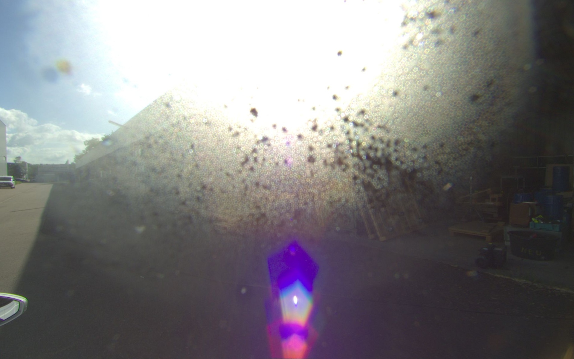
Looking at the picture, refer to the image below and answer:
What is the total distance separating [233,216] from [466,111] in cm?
1267

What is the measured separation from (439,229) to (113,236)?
7.91m

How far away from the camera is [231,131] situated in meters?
24.8

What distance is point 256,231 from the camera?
23.8 ft

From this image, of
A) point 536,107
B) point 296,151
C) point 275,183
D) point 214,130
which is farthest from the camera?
point 214,130

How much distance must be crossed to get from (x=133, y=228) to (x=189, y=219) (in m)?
1.77

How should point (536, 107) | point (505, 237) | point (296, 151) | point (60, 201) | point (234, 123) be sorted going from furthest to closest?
point (234, 123), point (60, 201), point (536, 107), point (296, 151), point (505, 237)

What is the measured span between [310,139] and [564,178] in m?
6.32

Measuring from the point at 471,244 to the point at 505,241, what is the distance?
0.91 metres

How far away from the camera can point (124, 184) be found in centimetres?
2685

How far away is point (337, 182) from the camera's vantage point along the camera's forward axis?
7528 mm

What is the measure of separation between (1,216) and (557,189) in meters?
18.0

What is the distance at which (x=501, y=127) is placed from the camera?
15.9 m

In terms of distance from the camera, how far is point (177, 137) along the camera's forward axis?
27974 mm

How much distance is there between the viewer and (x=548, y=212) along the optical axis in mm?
5475

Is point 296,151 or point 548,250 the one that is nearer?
point 548,250

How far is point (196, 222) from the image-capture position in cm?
876

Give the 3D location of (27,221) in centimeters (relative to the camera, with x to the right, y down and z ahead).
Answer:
(-871, 117, 982)

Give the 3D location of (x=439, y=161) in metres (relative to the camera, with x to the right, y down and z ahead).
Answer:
(6.55, -0.95, 12.65)

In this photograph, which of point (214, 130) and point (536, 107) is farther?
point (214, 130)

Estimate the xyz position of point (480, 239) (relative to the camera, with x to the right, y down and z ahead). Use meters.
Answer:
(3.91, 1.07, 5.95)

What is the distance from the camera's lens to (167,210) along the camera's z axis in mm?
12207

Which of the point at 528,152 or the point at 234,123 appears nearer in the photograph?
the point at 528,152
